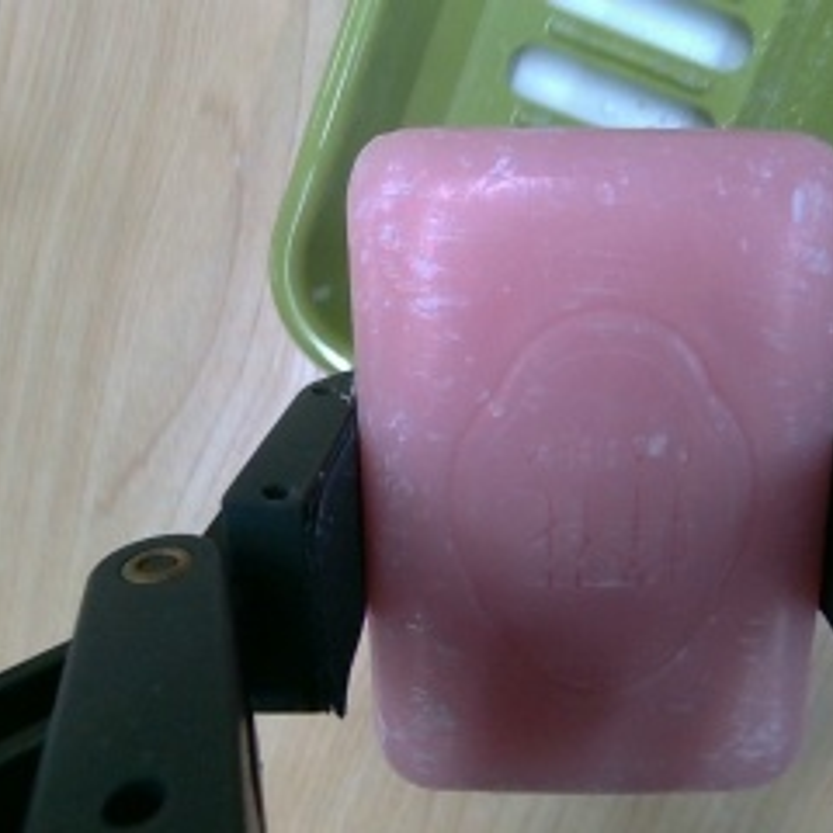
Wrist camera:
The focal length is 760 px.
Figure out the length of the pink soap bar.
[A] 4 cm [B] 7 cm
[B] 7 cm
What's the minimum gripper opening that fits around the pink soap bar?
[A] 8 cm [B] 5 cm
[B] 5 cm
